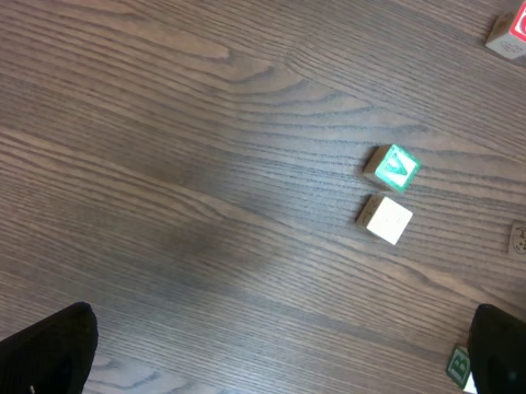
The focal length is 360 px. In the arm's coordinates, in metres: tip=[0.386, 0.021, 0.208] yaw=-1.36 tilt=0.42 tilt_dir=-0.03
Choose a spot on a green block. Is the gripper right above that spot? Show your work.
Green block: at (457, 373)
Where the gripper would land: (249, 225)
Gap right in the image ≈ 0.185 m
Gap up in the image ≈ -0.131 m
Image right, in the arm's axes = (cos(yaw), sin(yaw)) = (cos(-1.36), sin(-1.36)) = (0.209, -0.978)
Image up, in the arm's axes = (-sin(yaw), cos(yaw)) = (0.978, 0.209)
Move = gap right × image right + gap up × image up = 0.185 × (0.209, -0.978) + (-0.131) × (0.978, 0.209) = (-0.089, -0.208) m
New position = tip + move = (0.386, 0.021) + (-0.089, -0.208) = (0.297, -0.187) m
Distance to move = √((-0.089)² + (-0.208)²) = 0.226 m
Lined up (within 0.02 m)? 0.226 ≥ 0.02, so no
